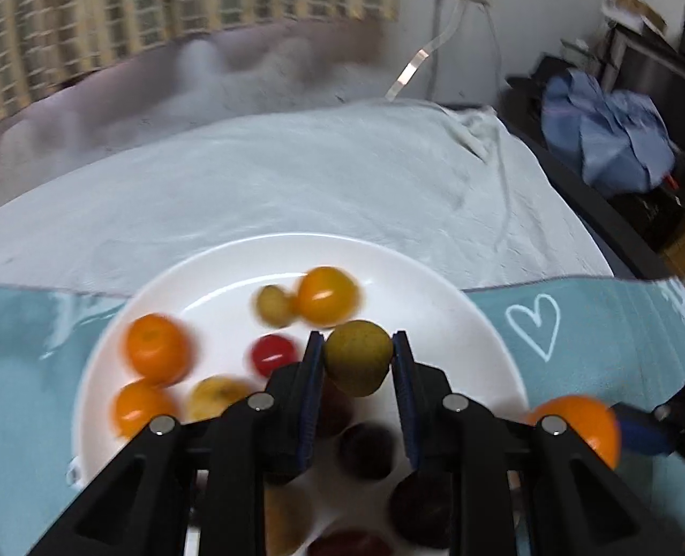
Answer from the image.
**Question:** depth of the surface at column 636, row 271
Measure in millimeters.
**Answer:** 250 mm

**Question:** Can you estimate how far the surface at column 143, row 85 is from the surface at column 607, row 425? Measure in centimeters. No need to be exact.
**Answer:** 97 cm

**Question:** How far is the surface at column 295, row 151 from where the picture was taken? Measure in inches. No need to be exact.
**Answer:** 14 in

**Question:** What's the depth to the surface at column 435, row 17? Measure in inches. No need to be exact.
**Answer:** 28 in

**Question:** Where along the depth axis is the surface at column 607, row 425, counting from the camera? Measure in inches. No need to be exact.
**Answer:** 3 in

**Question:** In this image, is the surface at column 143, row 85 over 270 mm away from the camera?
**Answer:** yes

